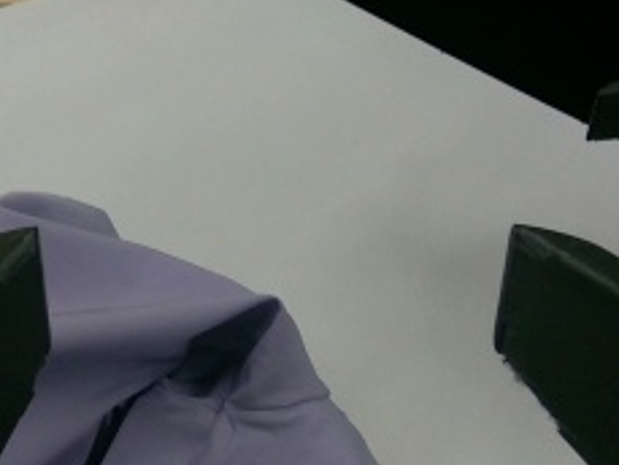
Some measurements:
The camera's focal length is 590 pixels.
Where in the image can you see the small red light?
Not in this picture
At which pixel can you see the cloth, and how far away, in centimeters?
(x=179, y=420), 18.3 cm
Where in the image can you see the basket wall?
Basket wall not found
